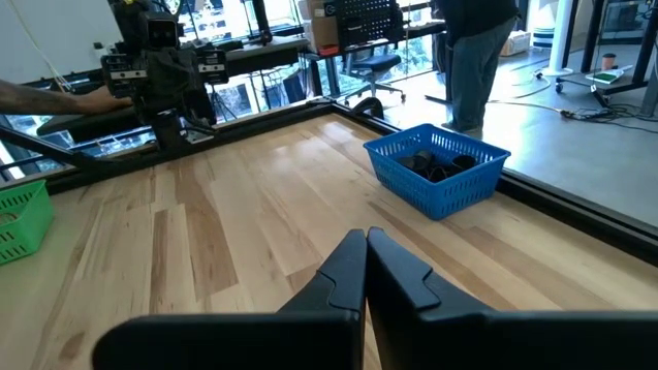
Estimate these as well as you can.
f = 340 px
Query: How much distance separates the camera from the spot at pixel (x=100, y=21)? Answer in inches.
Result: 103.8 in or so.
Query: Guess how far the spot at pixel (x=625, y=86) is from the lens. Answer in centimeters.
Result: Somewhere near 278.8 cm.
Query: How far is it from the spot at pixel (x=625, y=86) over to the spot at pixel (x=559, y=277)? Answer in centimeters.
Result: About 354.8 cm, straight-line.
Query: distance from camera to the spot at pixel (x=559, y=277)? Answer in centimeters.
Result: The camera is 28.1 cm from the spot at pixel (x=559, y=277).
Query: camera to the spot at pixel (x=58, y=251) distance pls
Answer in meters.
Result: Around 0.454 m.
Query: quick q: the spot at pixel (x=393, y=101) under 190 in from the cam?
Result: yes
